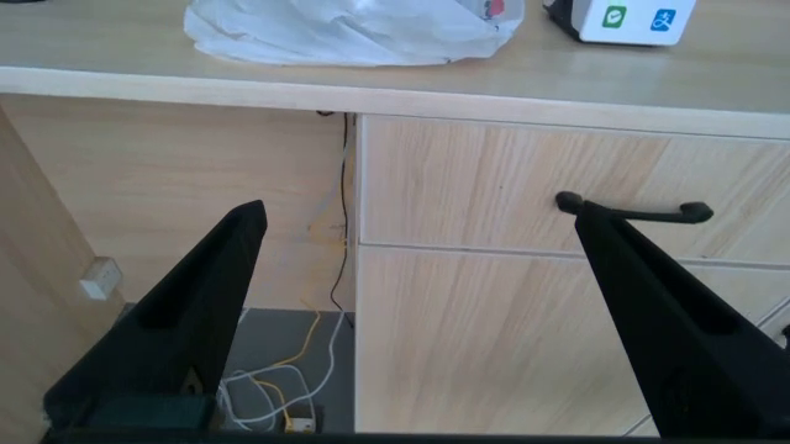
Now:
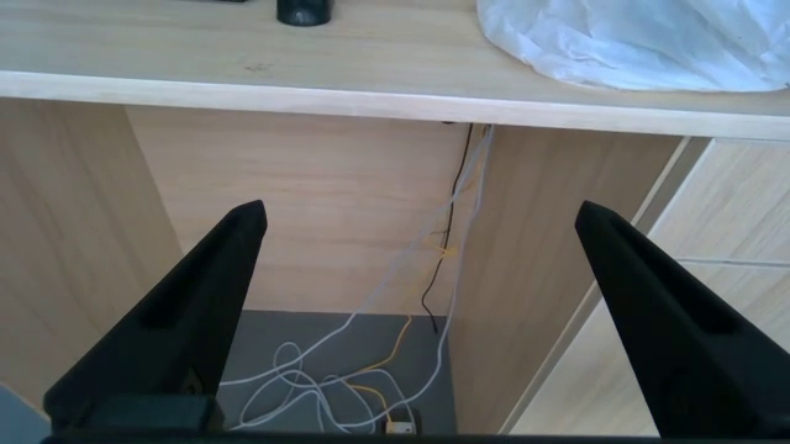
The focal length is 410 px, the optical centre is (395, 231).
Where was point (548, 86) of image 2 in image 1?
[191, 62]
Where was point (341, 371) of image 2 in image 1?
[249, 367]
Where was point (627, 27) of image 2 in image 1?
out of view
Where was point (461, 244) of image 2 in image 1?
hidden
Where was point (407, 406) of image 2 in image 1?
[311, 402]
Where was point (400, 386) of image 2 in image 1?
[306, 382]
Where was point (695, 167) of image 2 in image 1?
[365, 145]
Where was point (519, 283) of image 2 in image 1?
hidden
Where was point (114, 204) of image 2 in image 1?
out of view
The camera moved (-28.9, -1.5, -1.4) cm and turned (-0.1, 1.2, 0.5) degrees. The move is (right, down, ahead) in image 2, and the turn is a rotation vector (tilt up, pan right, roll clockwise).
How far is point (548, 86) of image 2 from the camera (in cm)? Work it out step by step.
In image 1: (191, 62)
Lens distortion: small
Without the rotation = (191, 62) rotated by (0.1, -1.2, -0.5) degrees = (179, 61)
Parallax in x = 179 - 548 = -369 px
Pixels from centre = 179 - 395 = -216 px
Depth = (focal length · move right - pixels from centre · move ahead) / parallax = (410 · (-28.9) - (-216) · (-1.4)) / (-369) = (-11849 - 302.4) / (-369) = -12151.4 / (-369) = 32.9 cm
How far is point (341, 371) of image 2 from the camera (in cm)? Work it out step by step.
In image 1: (249, 367)
Lens distortion: small
Without the rotation = (249, 367) rotated by (0.1, -1.2, -0.5) degrees = (241, 369)
Parallax in x = 241 - 341 = -100 px
Pixels from centre = 241 - 395 = -154 px
Depth = (focal length · move right - pixels from centre · move ahead) / parallax = (410 · (-28.9) - (-154) · (-1.4)) / (-100) = (-11849 - 215.6) / (-100) = -12064.6 / (-100) = 120.6 cm
